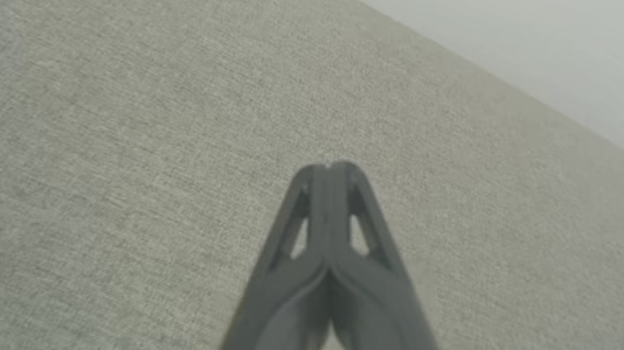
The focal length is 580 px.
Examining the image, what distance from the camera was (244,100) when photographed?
0.28m

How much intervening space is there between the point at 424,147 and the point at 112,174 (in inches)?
6.86

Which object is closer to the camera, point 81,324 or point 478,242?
point 81,324

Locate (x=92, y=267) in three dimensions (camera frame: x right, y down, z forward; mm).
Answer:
(-72, 31, 199)

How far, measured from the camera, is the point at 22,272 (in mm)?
189

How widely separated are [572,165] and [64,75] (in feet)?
1.09

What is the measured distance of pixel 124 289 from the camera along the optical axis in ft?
0.65

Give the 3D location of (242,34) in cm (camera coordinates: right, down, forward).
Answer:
(-3.8, -8.0, 32.4)

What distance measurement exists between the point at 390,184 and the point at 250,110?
0.259 ft

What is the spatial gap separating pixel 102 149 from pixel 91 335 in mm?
74

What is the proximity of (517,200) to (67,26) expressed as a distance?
0.842ft

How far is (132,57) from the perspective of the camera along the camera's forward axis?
0.27 metres

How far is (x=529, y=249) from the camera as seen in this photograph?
306 mm

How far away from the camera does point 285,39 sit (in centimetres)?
34.1

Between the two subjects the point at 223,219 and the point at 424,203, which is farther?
the point at 424,203

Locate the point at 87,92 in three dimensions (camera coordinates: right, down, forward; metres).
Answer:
(-0.092, -0.034, 0.244)

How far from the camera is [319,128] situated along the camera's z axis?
294 millimetres

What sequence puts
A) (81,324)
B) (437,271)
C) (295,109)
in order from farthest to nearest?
(295,109)
(437,271)
(81,324)

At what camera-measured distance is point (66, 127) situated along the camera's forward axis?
0.23 m

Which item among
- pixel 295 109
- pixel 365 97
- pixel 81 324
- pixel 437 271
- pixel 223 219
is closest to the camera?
pixel 81 324

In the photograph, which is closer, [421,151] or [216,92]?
[216,92]

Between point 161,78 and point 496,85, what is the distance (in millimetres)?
276

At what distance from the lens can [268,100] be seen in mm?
291
